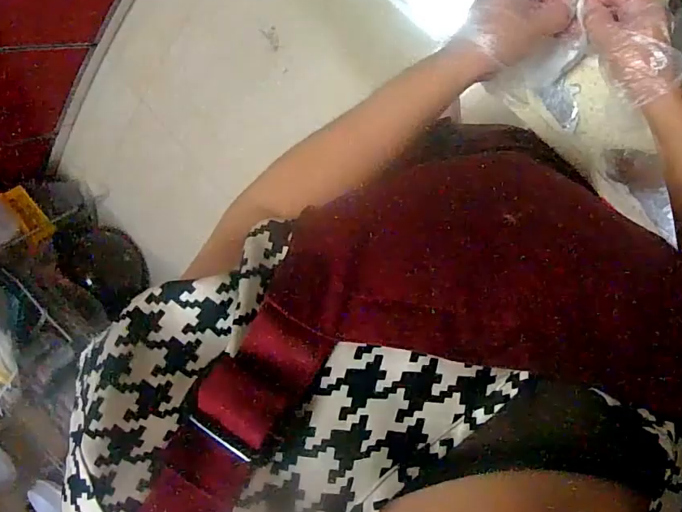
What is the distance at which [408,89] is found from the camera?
0.35m

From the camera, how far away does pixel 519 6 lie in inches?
13.06

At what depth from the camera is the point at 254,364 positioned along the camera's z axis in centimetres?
19.6

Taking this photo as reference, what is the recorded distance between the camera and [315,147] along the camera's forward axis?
14.25 inches
